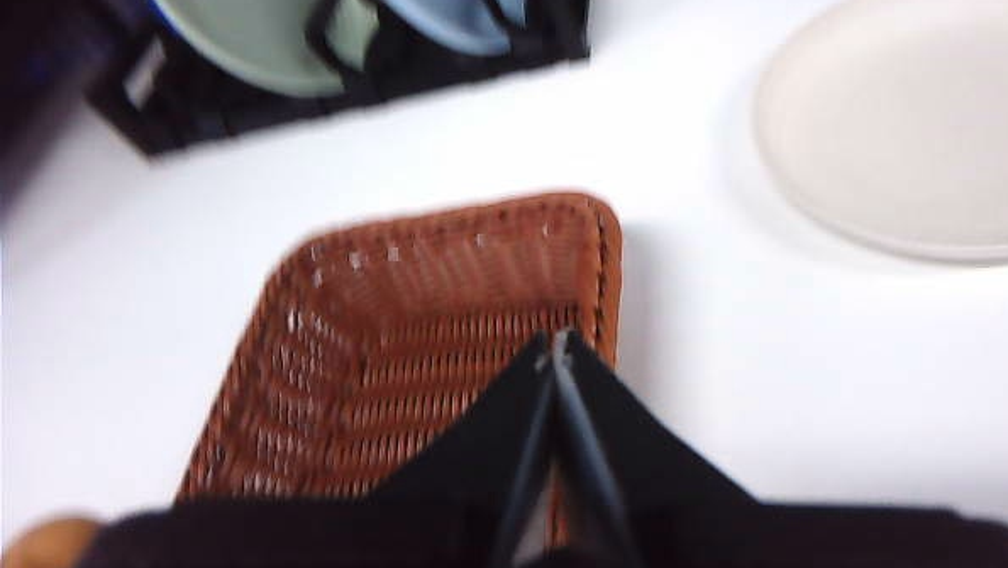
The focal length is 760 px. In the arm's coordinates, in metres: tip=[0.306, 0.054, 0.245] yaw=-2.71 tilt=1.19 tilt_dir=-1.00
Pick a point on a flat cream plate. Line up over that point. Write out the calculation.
Flat cream plate: at (932, 112)
Spot straight below the gripper: below the image
Error right in the image: about 0.145 m
Error up in the image: about 0.260 m
Image right, in the arm's axes = (cos(yaw), sin(yaw)) = (cos(-2.71), sin(-2.71)) = (-0.908, -0.418)
Image up, in the arm's axes = (-sin(yaw), cos(yaw)) = (0.418, -0.908)
Move = error right * image right + error up * image up = 0.145 * (-0.908, -0.418) + 0.260 * (0.418, -0.908) = (-0.023, -0.297) m
Goal = tip + move = (0.306, 0.054) + (-0.023, -0.297) = (0.283, -0.243) m
Length of the move = sqrt((-0.023)^2 + (-0.297)^2) = 0.298 m
Lined up to begin with (within 0.02 m)? 0.298 >= 0.02, so no
